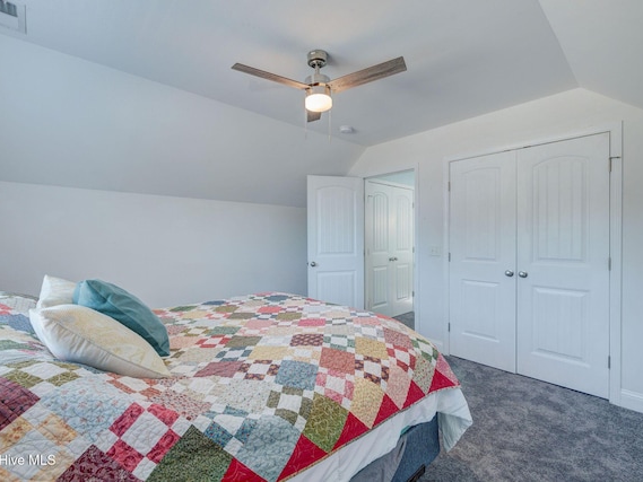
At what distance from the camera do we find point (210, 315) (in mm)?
1936

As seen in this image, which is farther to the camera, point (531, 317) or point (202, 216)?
point (202, 216)

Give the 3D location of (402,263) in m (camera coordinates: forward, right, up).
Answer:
(4.96, 1.27, -0.35)

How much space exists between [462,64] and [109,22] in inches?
85.3

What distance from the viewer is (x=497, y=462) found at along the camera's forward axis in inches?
69.2

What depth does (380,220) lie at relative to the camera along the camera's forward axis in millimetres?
4486

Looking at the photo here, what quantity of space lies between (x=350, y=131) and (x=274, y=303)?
7.05 ft

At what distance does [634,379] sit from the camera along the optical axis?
232cm

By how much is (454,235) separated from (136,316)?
9.66 feet

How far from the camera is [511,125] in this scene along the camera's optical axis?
2899 millimetres

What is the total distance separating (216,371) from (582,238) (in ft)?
9.40

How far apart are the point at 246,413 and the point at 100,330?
0.56 m

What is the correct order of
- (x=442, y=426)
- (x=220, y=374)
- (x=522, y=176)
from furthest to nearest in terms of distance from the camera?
(x=522, y=176)
(x=442, y=426)
(x=220, y=374)

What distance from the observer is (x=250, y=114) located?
9.83 ft

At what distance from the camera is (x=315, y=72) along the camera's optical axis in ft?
6.51

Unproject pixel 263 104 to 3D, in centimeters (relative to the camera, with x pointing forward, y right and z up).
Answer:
(280, -52, 122)

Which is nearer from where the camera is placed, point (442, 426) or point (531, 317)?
point (442, 426)

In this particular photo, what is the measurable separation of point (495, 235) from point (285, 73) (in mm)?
2344

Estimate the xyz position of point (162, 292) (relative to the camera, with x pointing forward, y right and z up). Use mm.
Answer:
(3325, -1701, -553)

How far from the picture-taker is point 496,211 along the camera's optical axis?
3007 mm

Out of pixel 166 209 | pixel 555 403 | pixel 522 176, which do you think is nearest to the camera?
pixel 555 403

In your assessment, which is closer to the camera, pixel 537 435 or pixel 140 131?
pixel 537 435

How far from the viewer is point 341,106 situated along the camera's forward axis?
2.85 m
